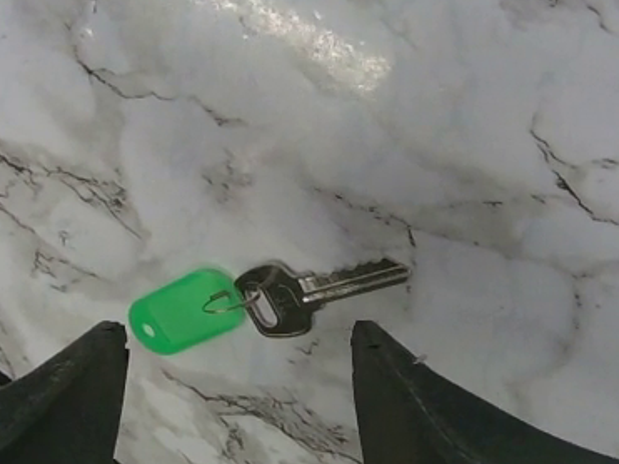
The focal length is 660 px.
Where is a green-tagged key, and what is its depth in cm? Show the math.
Location: (197, 307)
Opposite edges: (173, 282), (200, 342)
Span in pixels = sqrt((200 - 173)**2 + (342 - 282)**2) = 66 px
True span ~ 2.1 cm
Distance from the camera = focal length * true span / span in pixels = 660 * 2.1 / 66 = 21.0 cm
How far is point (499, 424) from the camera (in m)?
0.086
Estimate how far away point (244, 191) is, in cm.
18.4
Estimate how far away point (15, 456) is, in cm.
8.2
